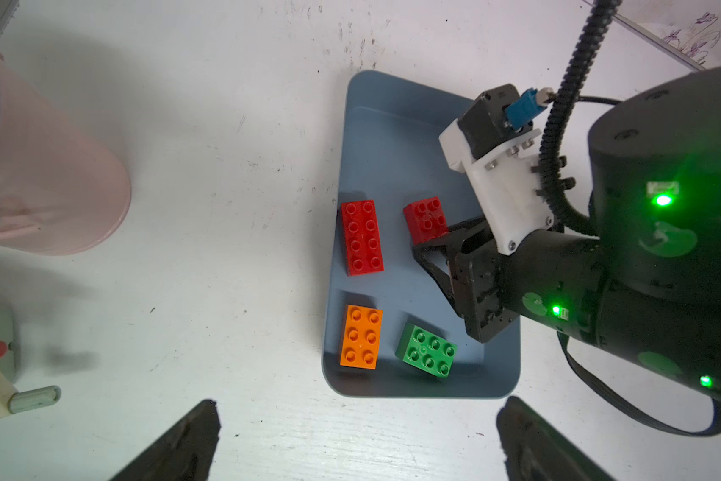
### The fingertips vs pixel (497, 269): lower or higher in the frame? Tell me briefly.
In the frame, the fingertips appear lower than pixel (497, 269).

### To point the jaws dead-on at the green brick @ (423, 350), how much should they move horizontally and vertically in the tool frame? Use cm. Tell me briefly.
Go 5.7 centimetres right and 10.6 centimetres down.

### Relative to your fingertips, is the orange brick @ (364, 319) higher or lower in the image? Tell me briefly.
In the image, the orange brick @ (364, 319) appears higher than the fingertips.

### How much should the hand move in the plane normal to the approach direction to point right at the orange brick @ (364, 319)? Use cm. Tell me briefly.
Shift 0.3 centimetres right and 7.5 centimetres down.

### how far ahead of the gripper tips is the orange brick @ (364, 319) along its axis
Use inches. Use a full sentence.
The approach-axis offset between the TCP and the orange brick @ (364, 319) is 5.3 inches.

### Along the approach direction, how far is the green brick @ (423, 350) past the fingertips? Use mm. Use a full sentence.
The approach depth from the fingertips to the green brick @ (423, 350) is about 131 millimetres.

